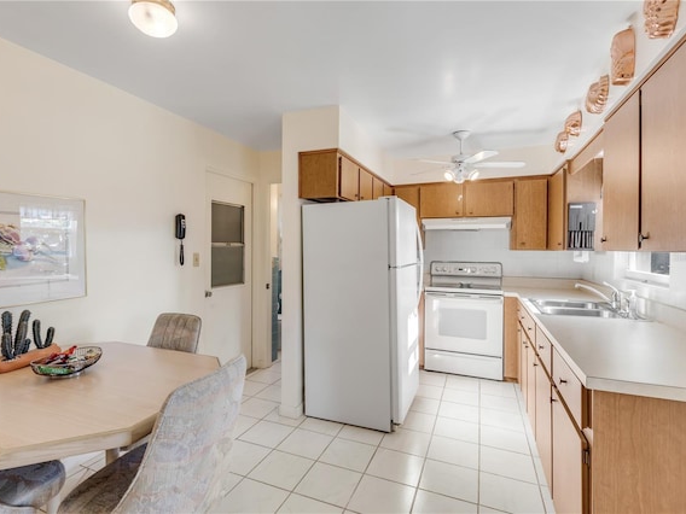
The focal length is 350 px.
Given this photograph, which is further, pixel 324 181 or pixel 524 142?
pixel 524 142

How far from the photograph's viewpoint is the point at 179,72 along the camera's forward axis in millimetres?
2215

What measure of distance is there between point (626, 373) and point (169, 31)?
7.67 feet

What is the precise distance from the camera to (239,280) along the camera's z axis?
3.78 metres

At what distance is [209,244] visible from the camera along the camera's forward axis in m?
3.29

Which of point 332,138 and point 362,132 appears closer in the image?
point 332,138

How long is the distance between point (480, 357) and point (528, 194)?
6.07ft

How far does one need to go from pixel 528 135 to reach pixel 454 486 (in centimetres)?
323

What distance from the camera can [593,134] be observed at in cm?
243

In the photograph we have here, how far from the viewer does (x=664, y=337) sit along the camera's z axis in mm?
1839

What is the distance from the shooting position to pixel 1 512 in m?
1.10

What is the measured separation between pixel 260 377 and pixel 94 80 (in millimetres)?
2996

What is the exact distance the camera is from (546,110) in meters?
2.93

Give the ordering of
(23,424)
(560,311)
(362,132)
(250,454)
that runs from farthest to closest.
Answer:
(362,132) → (560,311) → (250,454) → (23,424)

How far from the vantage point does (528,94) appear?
8.63 feet

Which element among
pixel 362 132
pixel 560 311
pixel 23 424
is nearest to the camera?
pixel 23 424

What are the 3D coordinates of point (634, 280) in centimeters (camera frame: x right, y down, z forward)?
(212, 17, 261)

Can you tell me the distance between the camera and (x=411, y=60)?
7.03 feet

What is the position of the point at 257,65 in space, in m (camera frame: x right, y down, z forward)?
(-0.54, -1.20, 2.15)

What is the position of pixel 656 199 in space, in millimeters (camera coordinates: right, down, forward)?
(1288, -236, 1482)

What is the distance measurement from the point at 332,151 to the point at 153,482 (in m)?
2.38

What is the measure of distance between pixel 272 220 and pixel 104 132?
6.73 ft
